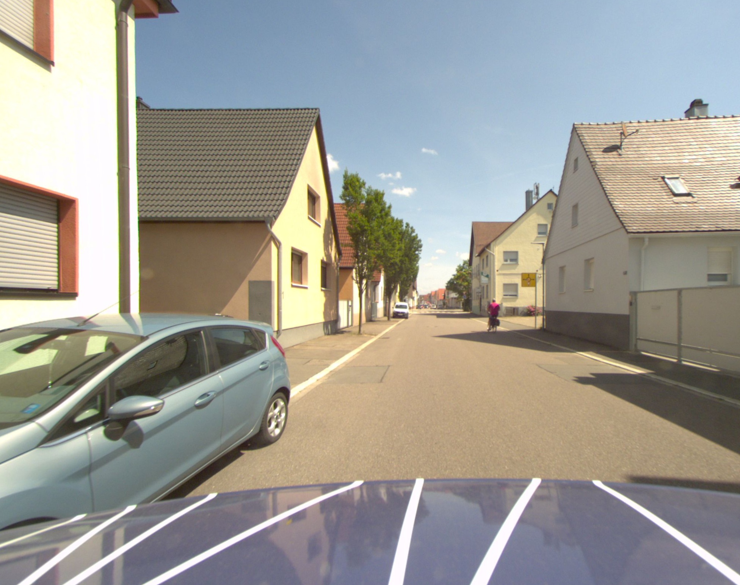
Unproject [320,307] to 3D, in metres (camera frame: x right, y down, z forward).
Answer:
(-2.05, 0.67, 15.77)

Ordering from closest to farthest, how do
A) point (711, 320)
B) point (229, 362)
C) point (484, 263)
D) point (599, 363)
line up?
point (229, 362)
point (711, 320)
point (599, 363)
point (484, 263)

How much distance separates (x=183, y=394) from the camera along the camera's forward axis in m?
3.19

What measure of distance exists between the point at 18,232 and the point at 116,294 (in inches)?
46.6

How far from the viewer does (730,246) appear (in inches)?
359

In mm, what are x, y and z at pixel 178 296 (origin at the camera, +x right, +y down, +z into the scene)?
(-5570, 165, 11306)

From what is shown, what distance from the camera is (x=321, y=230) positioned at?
16.0 meters

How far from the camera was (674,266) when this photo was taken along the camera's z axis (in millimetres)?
9470

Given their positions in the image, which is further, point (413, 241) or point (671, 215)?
point (413, 241)

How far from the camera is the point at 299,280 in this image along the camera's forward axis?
14.2 m

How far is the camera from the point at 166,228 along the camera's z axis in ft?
37.4

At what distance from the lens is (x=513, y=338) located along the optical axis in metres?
16.0

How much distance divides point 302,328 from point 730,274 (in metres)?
14.5

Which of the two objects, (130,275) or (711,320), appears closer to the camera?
(130,275)

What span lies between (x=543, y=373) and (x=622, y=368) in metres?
2.43

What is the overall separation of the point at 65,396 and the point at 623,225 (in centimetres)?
1295

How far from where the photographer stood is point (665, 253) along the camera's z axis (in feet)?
31.3

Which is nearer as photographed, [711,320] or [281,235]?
[711,320]

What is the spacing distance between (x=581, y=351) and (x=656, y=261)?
3695 millimetres

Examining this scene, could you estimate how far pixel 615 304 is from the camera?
1062 centimetres

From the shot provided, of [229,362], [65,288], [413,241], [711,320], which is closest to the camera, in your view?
[229,362]

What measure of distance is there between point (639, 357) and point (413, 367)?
22.8ft

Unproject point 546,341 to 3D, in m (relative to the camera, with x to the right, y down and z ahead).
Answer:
(7.89, 2.17, 14.23)
